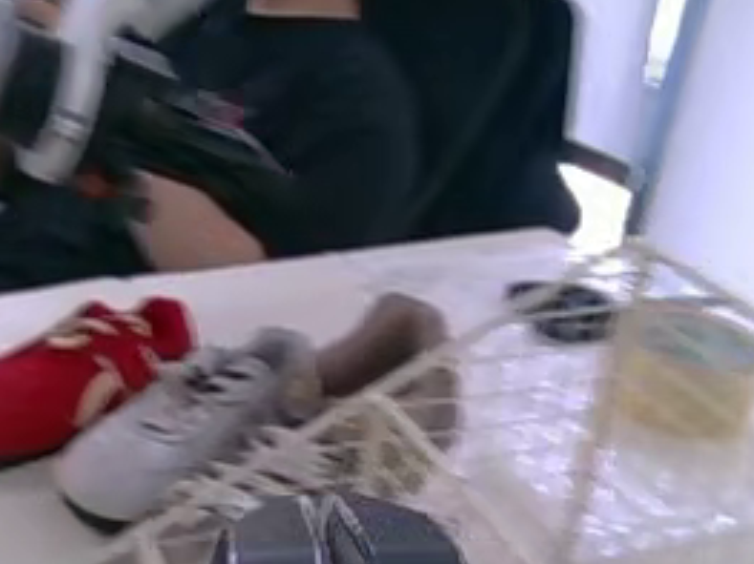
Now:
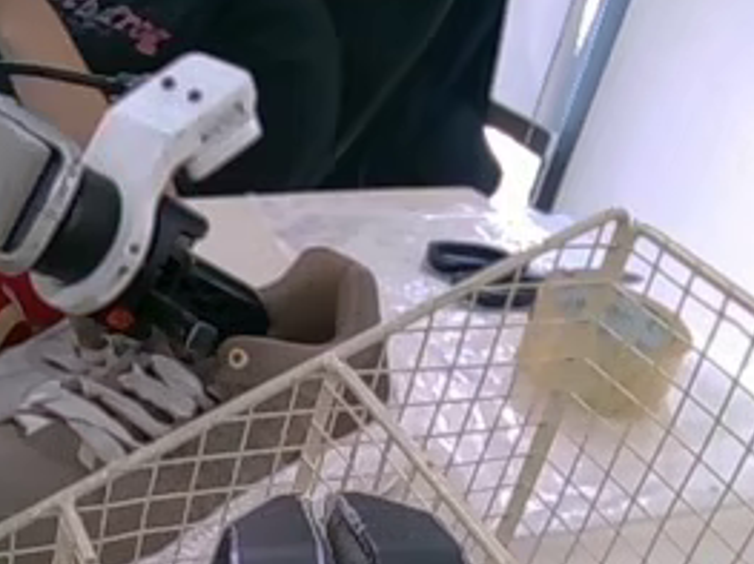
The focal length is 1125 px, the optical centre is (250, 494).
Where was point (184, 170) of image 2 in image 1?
moved
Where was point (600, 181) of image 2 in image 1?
[686, 211]
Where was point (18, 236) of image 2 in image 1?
moved
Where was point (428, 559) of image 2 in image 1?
on the gripper
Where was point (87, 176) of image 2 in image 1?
moved
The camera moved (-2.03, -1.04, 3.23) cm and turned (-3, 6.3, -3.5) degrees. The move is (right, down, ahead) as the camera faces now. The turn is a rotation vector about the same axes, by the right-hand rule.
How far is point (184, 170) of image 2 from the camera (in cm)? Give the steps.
In image 1: it moved, so can't triangulate
Depth by eye: about 45.8 cm
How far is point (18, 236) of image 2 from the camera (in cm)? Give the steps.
In image 1: it moved, so can't triangulate
Depth by eye: about 42.3 cm
